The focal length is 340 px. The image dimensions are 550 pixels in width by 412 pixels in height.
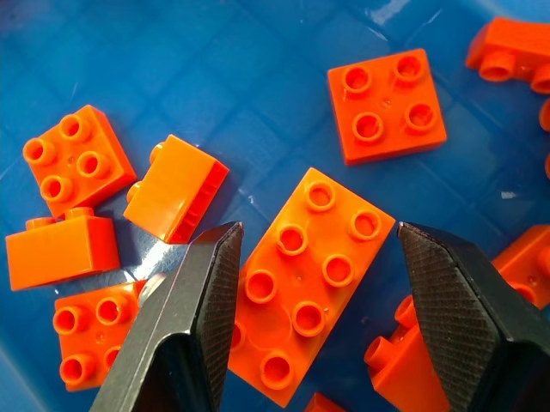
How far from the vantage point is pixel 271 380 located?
93 mm

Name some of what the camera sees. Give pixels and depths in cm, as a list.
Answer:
- long orange brick [308,284]: 9.9 cm

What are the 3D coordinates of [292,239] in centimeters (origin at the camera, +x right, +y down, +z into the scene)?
(0.7, 1.0, 10.1)

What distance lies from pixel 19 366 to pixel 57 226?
0.191 feet

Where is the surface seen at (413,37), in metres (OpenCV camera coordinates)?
(0.052, -0.061, 0.122)

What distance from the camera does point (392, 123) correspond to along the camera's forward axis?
10.8cm

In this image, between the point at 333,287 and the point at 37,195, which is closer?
the point at 333,287

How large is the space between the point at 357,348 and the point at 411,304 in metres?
0.024

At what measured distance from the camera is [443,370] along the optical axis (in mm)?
75

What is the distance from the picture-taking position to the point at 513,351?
5.7cm

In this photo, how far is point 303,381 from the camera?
111 millimetres

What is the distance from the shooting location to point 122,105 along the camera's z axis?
138 millimetres

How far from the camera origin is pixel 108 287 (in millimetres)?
116

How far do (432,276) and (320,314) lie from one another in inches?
1.25

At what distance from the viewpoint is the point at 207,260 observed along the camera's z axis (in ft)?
0.243

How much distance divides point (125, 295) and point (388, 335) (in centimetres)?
8.8

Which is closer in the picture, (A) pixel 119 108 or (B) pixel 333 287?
(B) pixel 333 287
